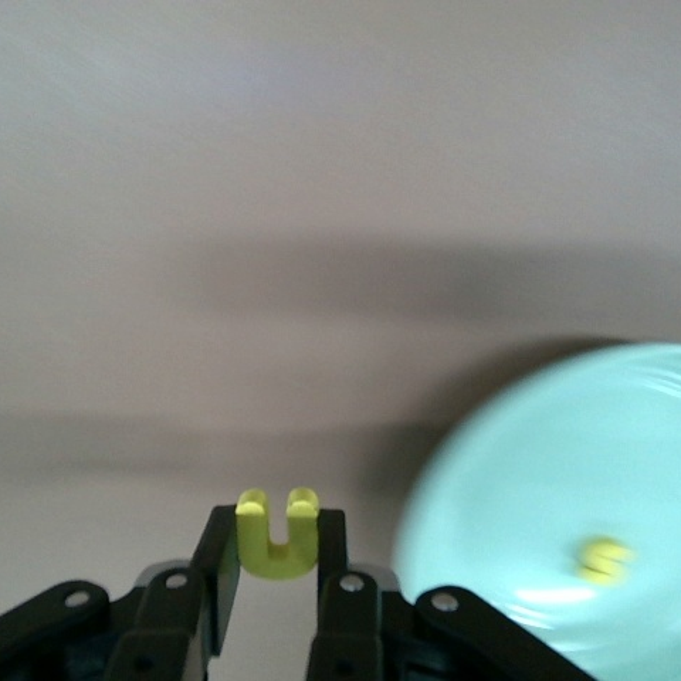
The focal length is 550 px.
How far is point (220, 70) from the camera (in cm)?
19.7
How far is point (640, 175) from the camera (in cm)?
22.0
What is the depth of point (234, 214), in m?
0.213
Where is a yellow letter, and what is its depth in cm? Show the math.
Pixel: (602, 559)
Edge pixels: (590, 581), (614, 539)
Apparent size = sqrt((614 - 590)^2 + (581 - 539)^2) = 48 px
True size ≈ 2.4 cm
Distance = focal length * true size / apparent size = 550 * 2.4 / 48 = 27.5 cm
